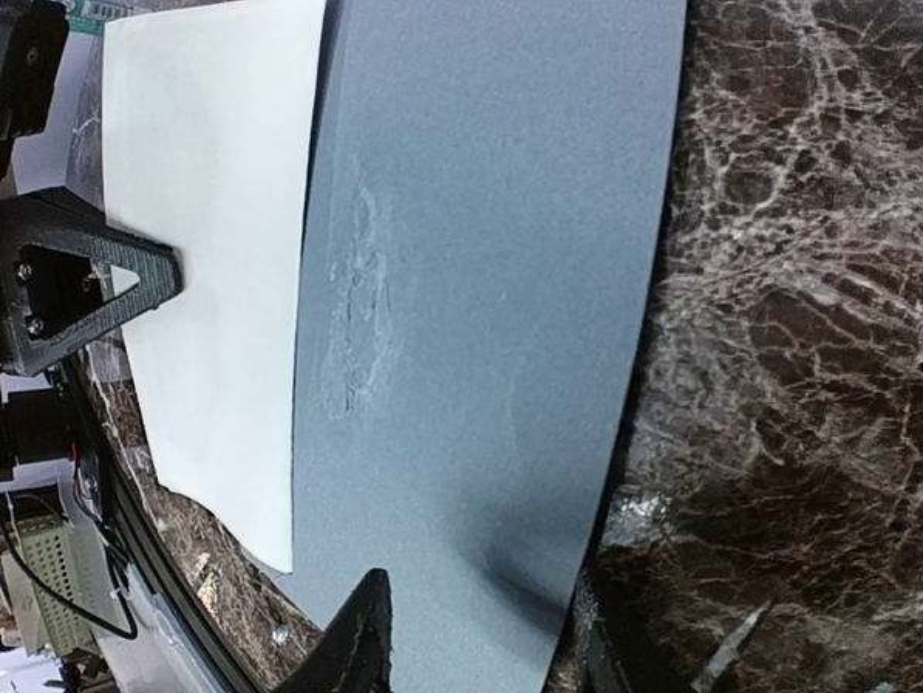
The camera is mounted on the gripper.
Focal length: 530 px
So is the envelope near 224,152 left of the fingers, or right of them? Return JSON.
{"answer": "left"}
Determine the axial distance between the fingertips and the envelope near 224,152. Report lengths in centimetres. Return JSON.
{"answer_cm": 9.5}
